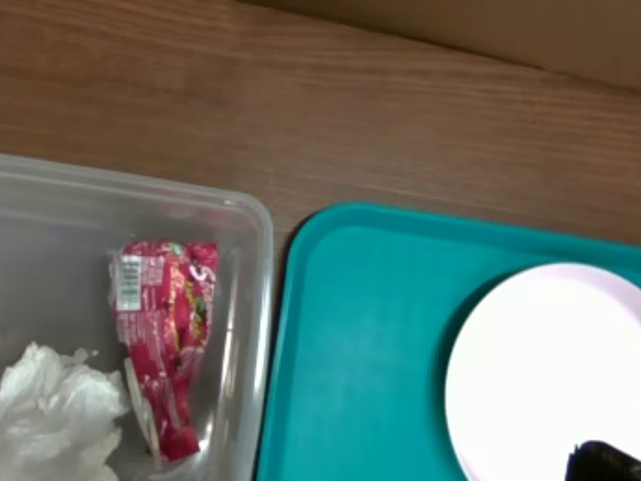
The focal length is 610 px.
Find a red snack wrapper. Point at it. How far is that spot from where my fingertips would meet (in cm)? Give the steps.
Where the fingertips would meet: pixel (274, 465), depth ≈ 9.5 cm
Red snack wrapper: pixel (160, 270), depth ≈ 37.6 cm
Forward = object depth − fingertip depth = 37.6 − 9.5 = 28.1 cm
Right of the fingertips ≈ -7.4 cm
Down from the fingertips ≈ -2.2 cm
Distance = √(forward² + right² + down²) = √(28.1² + (-7.4)² + (-2.2)²) = 29.1 cm
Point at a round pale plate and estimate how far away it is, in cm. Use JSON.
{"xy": [569, 364], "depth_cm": 43.1}
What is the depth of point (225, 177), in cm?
42.4
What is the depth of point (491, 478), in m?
0.41
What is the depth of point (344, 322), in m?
0.42
